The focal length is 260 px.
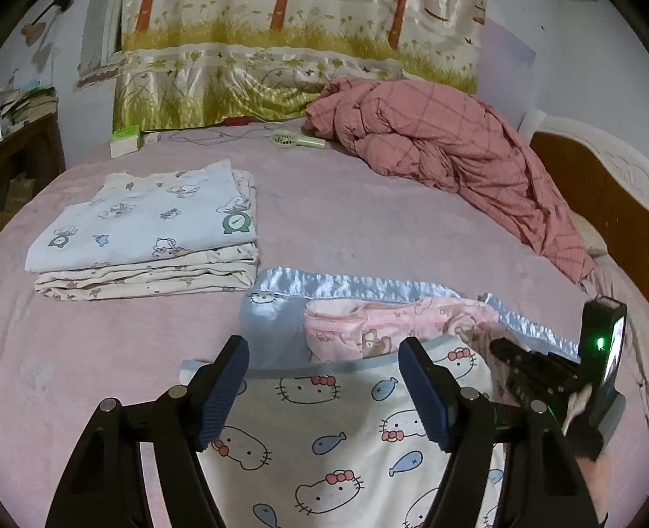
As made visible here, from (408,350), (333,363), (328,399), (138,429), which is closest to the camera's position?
(138,429)

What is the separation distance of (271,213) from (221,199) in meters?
0.136

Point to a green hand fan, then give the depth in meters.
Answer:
[296,140], 0.716 meters

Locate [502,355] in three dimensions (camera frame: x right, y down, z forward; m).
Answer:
(0.180, 0.091, 0.209)

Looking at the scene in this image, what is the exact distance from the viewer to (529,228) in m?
0.532

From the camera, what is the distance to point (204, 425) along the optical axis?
0.204ft

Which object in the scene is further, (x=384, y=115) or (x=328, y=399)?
(x=384, y=115)

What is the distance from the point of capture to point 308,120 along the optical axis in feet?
2.362

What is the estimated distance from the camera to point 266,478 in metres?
0.139

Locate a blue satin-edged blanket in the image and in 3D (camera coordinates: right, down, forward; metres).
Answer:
[357, 285], at (0.041, 0.026, 0.318)

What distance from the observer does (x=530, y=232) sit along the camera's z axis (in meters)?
0.529

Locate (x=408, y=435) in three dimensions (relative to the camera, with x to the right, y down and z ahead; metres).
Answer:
(0.074, 0.150, 0.185)

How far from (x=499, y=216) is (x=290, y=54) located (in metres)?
0.842

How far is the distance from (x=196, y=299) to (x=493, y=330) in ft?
1.165

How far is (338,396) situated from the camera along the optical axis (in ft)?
0.660

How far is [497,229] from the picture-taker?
21.96 inches

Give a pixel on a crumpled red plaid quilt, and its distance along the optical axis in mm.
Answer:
(450,145), 621 mm

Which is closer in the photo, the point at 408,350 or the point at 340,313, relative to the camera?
the point at 408,350

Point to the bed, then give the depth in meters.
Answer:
(345, 208), 0.470 meters

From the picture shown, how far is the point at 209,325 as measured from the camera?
245 mm

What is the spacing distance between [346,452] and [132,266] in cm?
28.7

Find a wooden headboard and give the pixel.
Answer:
(599, 187)
